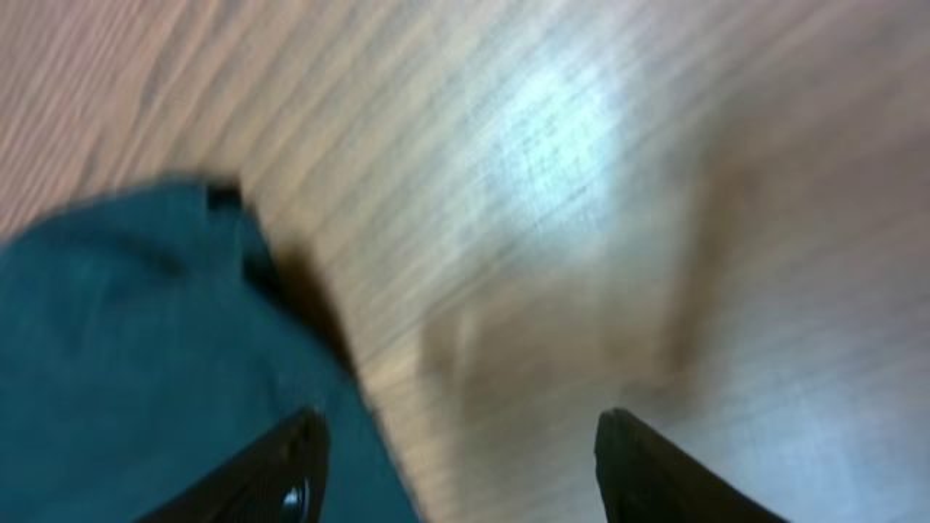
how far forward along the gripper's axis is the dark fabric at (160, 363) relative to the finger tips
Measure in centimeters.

5.9 cm

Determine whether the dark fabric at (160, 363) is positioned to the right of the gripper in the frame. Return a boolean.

false

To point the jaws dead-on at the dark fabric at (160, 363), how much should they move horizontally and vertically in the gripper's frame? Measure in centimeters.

left 10.4 cm, then down 2.9 cm

